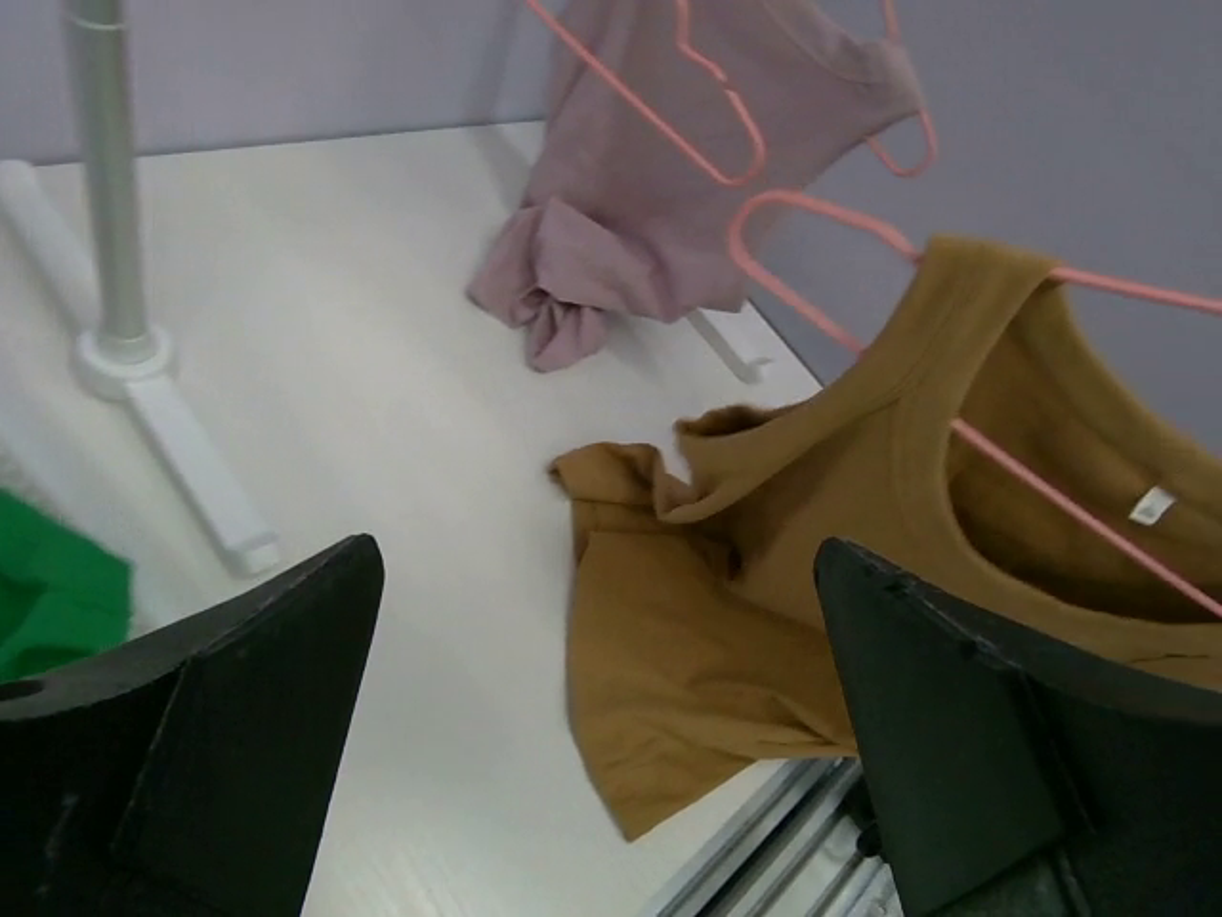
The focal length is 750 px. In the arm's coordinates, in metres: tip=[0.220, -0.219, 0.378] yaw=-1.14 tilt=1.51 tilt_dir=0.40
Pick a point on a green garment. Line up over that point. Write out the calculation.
Green garment: at (65, 591)
Spot straight below the gripper: (356, 855)
Error right in the picture ≈ -0.155 m
Error up in the picture ≈ 0.073 m
Picture right, in the arm's axes = (cos(yaw), sin(yaw)) = (cos(-1.14), sin(-1.14)) = (0.418, -0.909)
Picture up, in the arm's axes = (-sin(yaw), cos(yaw)) = (0.909, 0.418)
Move = error right × picture right + error up × picture up = -0.155 × (0.418, -0.909) + 0.073 × (0.909, 0.418) = (0.002, 0.171) m
Target = tip + move = (0.220, -0.219) + (0.002, 0.171) = (0.222, -0.048) m
Distance to move = √(0.002² + 0.171²) = 0.171 m
Lined up before the move (within 0.02 m)? 0.171 ≥ 0.02, so no
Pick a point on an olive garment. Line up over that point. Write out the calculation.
Olive garment: at (701, 673)
Spot straight below the gripper: (356, 855)
Error right in the picture ≈ 0.222 m
Error up in the picture ≈ 0.135 m
Picture right, in the arm's axes = (cos(yaw), sin(yaw)) = (cos(-1.14), sin(-1.14)) = (0.418, -0.909)
Picture up, in the arm's axes = (-sin(yaw), cos(yaw)) = (0.909, 0.418)
Move = error right × picture right + error up × picture up = 0.222 × (0.418, -0.909) + 0.135 × (0.909, 0.418) = (0.216, -0.145) m
Target = tip + move = (0.220, -0.219) + (0.216, -0.145) = (0.436, -0.364) m
Distance to move = √(0.216² + (-0.145)²) = 0.260 m
Lined up before the move (within 0.02 m)? 0.260 ≥ 0.02, so no
